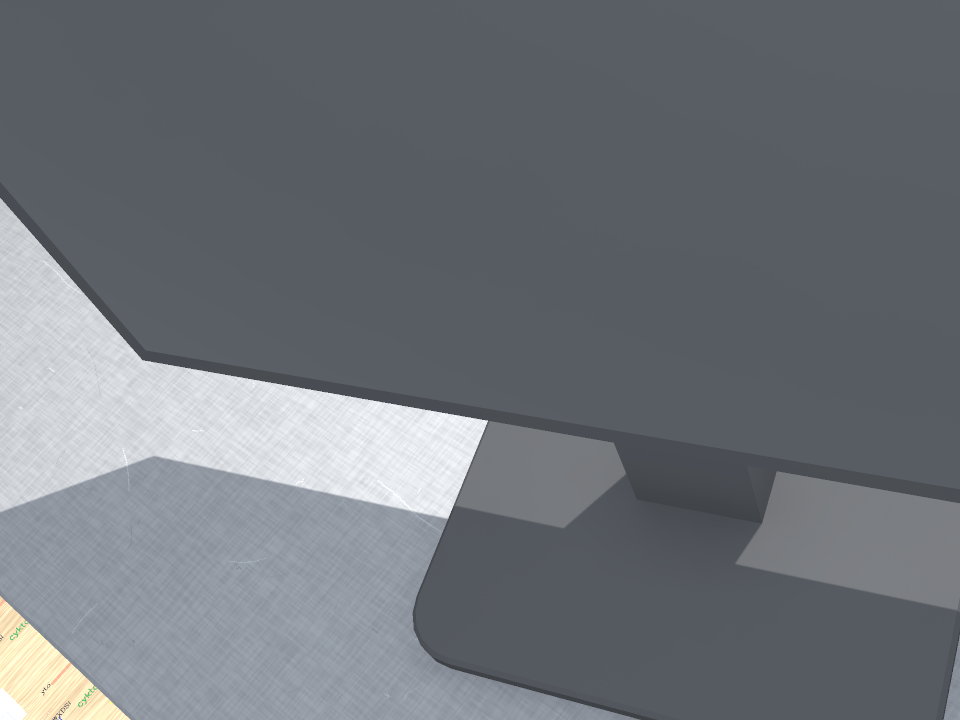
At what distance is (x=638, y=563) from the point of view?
547 millimetres

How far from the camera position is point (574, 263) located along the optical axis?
1.344ft

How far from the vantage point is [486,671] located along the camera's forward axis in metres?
0.541

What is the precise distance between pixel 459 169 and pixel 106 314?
247mm

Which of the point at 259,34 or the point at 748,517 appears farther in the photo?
the point at 748,517

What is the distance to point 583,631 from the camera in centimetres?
53.7

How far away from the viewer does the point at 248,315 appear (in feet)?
1.720

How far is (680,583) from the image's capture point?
0.536 meters

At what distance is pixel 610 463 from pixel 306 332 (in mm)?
151

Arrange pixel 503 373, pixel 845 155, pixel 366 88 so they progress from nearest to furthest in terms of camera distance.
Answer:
pixel 845 155
pixel 366 88
pixel 503 373

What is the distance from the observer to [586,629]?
1.762ft

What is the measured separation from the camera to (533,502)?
1.899ft

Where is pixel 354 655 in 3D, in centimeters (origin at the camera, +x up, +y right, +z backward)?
(-13.0, -5.5, -57.3)

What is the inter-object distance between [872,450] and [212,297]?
0.259 meters

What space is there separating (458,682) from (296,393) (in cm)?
18.7

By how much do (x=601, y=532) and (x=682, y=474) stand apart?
0.169 feet

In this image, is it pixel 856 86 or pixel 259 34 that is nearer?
pixel 856 86

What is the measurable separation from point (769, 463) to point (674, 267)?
115 mm

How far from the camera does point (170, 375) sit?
701 mm

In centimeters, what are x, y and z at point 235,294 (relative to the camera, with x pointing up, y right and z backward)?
(2.6, -9.6, -51.2)

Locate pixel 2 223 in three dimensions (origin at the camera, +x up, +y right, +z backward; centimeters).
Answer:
(8.5, -29.9, -81.7)

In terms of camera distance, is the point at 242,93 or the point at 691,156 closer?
the point at 691,156

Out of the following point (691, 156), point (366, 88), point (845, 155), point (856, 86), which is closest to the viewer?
point (856, 86)
